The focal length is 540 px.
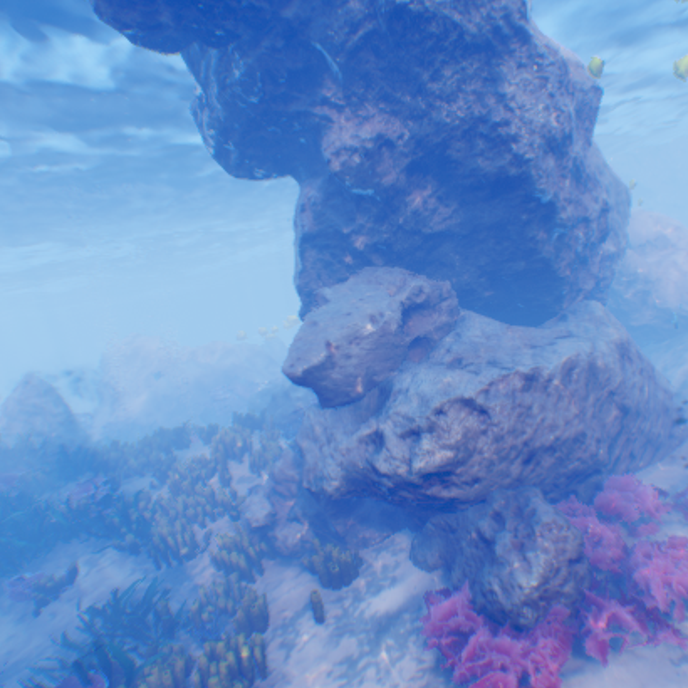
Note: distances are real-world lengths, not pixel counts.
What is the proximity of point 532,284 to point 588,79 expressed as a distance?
4.67 metres

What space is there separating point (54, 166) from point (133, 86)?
8118mm

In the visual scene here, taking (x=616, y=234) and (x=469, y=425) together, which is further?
(x=616, y=234)

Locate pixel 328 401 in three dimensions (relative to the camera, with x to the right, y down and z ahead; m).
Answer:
(-0.23, 1.04, 10.21)

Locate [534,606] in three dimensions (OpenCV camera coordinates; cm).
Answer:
(262, 355, 728)

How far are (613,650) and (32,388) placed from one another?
22.7m

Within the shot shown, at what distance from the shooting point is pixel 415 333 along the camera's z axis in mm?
10928

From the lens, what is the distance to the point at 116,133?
806 inches

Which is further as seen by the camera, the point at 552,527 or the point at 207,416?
the point at 207,416

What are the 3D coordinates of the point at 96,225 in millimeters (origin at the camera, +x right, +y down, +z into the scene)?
(-15075, -7496, 35068)

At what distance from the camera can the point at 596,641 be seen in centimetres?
699

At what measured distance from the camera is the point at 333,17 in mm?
9206

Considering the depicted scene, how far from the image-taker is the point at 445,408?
839 centimetres

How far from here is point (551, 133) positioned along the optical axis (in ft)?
30.7

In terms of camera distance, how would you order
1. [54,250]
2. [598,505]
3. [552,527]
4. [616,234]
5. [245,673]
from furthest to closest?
1. [54,250]
2. [616,234]
3. [598,505]
4. [245,673]
5. [552,527]

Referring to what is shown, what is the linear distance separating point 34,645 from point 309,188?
996 centimetres

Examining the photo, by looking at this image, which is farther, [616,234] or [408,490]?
[616,234]

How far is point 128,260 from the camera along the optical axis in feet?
170

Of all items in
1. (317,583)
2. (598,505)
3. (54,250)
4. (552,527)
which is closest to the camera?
(552,527)

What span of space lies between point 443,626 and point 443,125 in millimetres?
8371

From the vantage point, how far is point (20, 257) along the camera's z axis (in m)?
40.9

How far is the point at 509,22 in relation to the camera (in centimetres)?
888

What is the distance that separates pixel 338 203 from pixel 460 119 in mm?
3174
